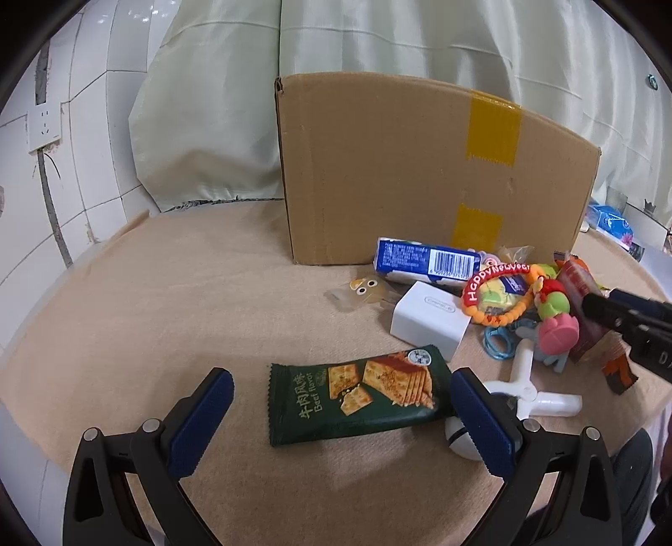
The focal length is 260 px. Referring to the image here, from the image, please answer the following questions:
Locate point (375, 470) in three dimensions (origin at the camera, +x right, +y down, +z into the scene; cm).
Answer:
(1.6, 8.1, 9.7)

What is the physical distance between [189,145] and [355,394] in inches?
16.15

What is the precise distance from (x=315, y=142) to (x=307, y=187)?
37mm

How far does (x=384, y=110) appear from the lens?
14.8cm

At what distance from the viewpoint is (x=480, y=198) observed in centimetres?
18.6

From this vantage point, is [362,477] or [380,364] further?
[380,364]

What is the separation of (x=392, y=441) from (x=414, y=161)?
18.5 centimetres

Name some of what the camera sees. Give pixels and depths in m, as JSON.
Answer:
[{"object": "green cracker packet", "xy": [357, 399], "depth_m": 0.111}, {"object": "blue carton", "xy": [423, 260], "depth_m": 0.165}, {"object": "cardboard box", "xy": [420, 176], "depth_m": 0.179}, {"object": "white charger box", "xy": [428, 319], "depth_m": 0.143}]

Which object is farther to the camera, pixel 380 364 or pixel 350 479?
pixel 380 364

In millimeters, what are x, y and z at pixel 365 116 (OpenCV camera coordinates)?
(17, -125, 151)

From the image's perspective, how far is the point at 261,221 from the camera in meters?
0.314

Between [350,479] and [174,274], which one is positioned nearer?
[350,479]

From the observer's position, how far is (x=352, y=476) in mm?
95

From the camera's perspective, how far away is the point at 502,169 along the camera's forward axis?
16.8 centimetres

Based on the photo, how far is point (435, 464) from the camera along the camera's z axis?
96 mm

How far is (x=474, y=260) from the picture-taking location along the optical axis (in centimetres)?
16.0

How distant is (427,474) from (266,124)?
17.92 inches

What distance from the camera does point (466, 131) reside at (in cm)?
15.2
